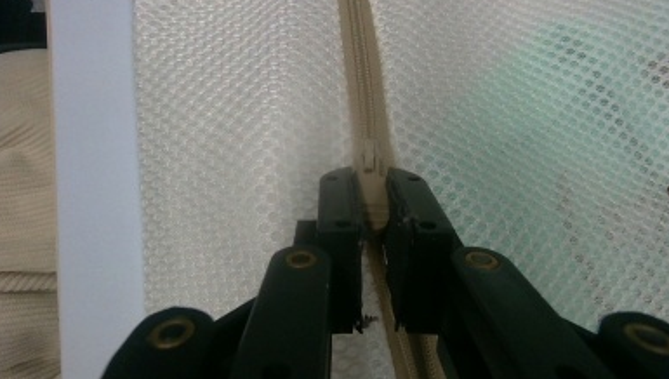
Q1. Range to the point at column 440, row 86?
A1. That's 14.2 cm.

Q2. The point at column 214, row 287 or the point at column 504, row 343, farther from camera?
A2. The point at column 214, row 287 is farther.

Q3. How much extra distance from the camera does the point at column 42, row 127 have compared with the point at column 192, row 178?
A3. About 5.8 cm.

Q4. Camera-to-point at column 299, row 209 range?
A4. 13.1 cm.

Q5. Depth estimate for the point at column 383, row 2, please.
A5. Around 14.6 cm.

